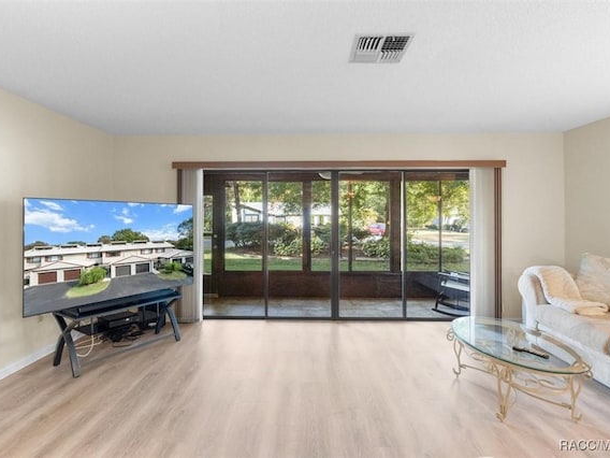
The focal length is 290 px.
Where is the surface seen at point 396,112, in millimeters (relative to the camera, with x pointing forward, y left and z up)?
(3039, -951, 1220)

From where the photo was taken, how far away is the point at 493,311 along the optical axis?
12.4 feet

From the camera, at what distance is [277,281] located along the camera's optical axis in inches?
171

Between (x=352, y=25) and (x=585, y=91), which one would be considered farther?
(x=585, y=91)

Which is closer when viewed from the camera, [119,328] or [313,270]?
[119,328]

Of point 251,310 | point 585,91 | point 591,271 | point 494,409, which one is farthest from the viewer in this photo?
point 251,310

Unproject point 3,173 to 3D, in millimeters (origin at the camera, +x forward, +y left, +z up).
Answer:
(2431, 2661, 487)

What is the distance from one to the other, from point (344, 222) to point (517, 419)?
8.71 ft

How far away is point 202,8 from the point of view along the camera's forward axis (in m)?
1.53

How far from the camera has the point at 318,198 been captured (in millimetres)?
4076

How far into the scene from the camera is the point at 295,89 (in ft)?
8.16

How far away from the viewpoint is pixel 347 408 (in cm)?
212

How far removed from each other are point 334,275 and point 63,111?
12.0ft

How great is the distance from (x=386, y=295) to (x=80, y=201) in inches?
153

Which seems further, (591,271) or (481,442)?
(591,271)

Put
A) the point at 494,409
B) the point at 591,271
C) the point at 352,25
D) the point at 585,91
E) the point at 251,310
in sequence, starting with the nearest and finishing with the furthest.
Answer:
the point at 352,25 < the point at 494,409 < the point at 585,91 < the point at 591,271 < the point at 251,310

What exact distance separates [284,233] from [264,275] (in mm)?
674

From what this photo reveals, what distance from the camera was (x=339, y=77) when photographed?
229cm

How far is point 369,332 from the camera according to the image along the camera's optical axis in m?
3.54

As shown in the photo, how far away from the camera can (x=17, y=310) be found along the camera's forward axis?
255 cm

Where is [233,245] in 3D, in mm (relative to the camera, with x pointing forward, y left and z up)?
(4221, 1073, -248)

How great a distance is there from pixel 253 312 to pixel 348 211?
1977mm

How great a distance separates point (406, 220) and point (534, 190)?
163cm
